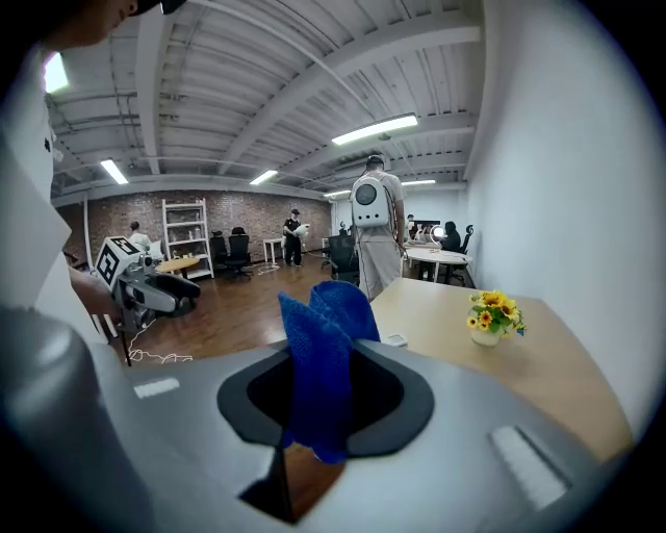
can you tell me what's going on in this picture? it's a fisheye view from a gripper holding a blue cloth, with people, tables and chairs in the room behind it.
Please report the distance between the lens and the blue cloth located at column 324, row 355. 0.3 ft
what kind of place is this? an office or lab-like workspace
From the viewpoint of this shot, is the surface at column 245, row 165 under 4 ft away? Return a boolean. false
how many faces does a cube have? six
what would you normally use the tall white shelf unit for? it's for storing things or putting them on display.
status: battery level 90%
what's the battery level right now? 90%
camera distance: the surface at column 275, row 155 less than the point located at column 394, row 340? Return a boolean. false
